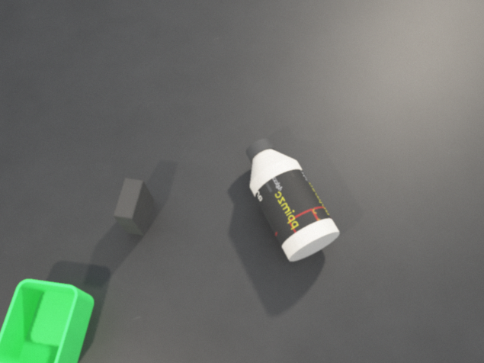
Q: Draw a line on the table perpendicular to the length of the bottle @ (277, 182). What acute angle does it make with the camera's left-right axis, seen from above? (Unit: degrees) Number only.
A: 22
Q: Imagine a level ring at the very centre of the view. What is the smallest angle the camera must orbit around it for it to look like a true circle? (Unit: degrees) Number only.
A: 25
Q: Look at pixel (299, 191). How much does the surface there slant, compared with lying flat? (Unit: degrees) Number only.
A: 15
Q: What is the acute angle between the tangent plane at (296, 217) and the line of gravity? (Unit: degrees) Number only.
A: 73
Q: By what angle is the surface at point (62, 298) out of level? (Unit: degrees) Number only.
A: 0
